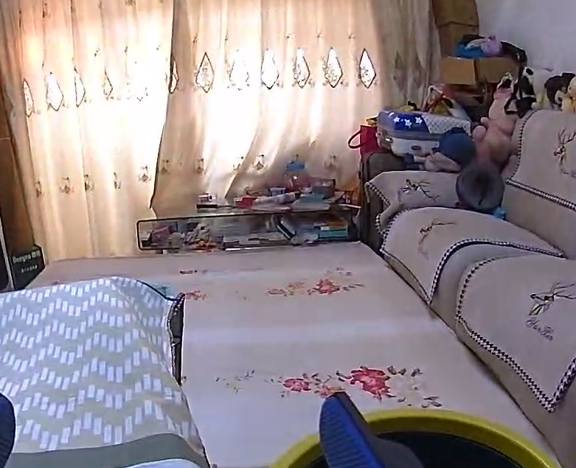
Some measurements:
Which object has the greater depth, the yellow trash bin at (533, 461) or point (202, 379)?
Point (202, 379)
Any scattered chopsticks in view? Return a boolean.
False
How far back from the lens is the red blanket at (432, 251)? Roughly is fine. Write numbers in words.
Can't see any red blanket
